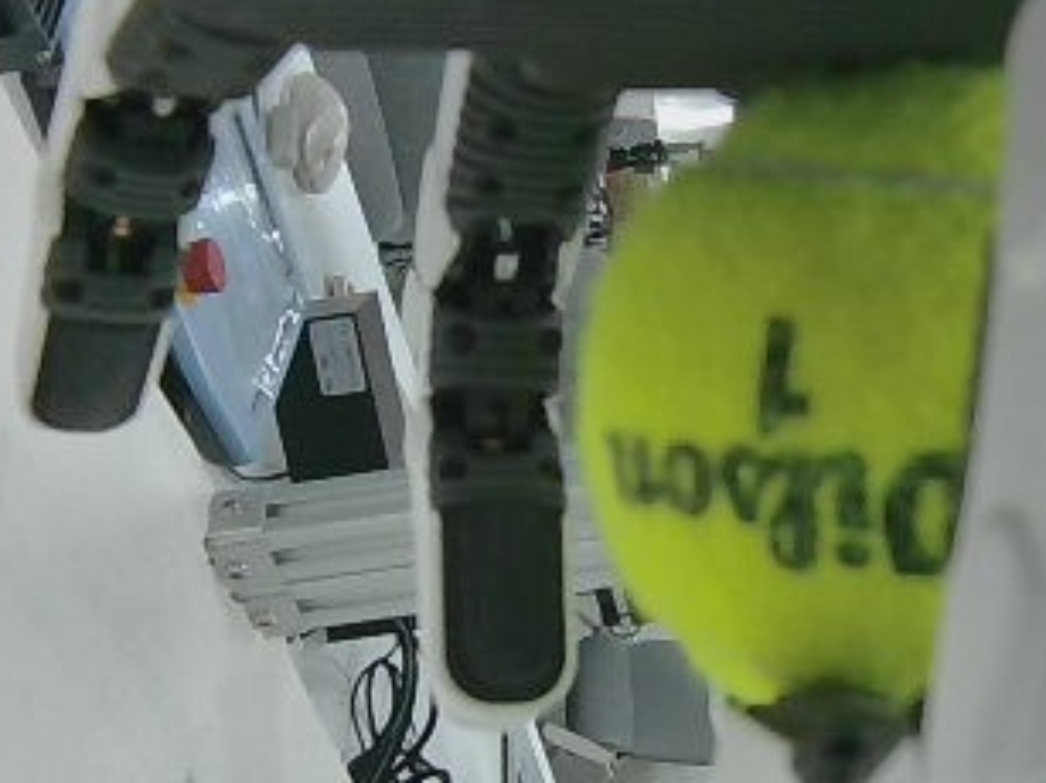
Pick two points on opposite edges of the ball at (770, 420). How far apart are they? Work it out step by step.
Physical size ≈ 4.7 cm
Opposite edges: (733, 711), (813, 86)
Size in the image = √((813 − 733)² + (711 − 86)²) = 630 px
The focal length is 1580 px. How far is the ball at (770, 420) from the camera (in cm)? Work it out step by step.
Distance from the camera = focal length × physical size ÷ size in the image = 1580 × 4.7 ÷ 630 = 11.8 cm
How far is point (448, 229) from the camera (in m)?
0.193
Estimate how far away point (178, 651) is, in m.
0.609
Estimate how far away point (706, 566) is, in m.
0.116
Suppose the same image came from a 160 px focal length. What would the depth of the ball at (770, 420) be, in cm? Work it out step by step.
Distance from the camera = focal length × physical size ÷ size in the image = 160 × 4.7 ÷ 630 = 1.2 cm
